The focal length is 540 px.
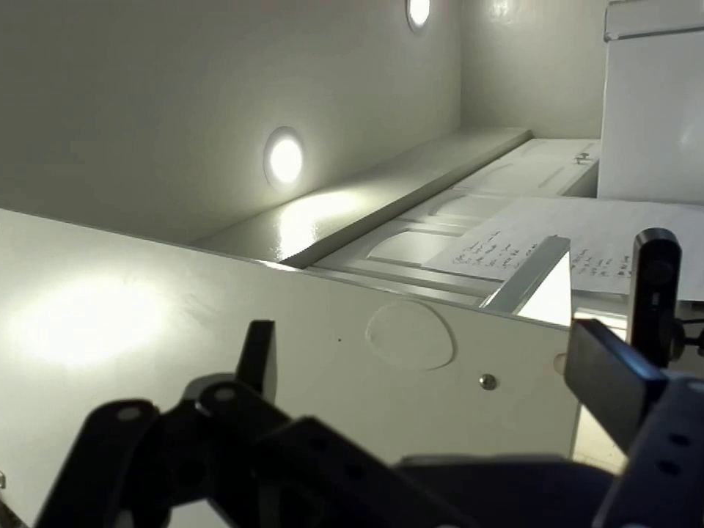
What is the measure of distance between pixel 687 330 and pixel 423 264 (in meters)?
0.799

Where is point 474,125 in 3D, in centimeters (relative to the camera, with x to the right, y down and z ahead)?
(51.7, -58.9, 231.8)

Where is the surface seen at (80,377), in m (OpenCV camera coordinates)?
(-0.253, 0.105, 0.487)

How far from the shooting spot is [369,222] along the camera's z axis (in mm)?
1453

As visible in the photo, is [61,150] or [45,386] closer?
[45,386]

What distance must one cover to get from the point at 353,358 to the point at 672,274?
0.255m

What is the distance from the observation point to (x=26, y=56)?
998 mm

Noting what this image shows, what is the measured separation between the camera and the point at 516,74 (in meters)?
2.155

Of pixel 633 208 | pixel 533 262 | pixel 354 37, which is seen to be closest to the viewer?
pixel 533 262

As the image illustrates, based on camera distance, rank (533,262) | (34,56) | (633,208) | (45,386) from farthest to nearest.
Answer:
(633,208), (34,56), (533,262), (45,386)

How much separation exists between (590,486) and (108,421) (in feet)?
0.285

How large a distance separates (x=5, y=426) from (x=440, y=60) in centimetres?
195.7

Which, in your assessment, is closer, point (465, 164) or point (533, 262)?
point (533, 262)

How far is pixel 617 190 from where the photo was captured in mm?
1499

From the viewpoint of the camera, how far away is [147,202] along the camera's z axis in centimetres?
126.2

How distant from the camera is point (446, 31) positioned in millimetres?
2122

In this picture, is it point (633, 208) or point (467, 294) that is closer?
point (467, 294)

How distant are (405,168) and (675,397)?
1.760 m

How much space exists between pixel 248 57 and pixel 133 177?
1.475 ft

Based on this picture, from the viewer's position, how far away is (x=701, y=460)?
0.291ft

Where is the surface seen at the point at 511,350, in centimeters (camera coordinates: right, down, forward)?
(7.6, 4.2, 26.3)

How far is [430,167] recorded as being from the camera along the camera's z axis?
1800mm

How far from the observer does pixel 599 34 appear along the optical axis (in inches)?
76.81
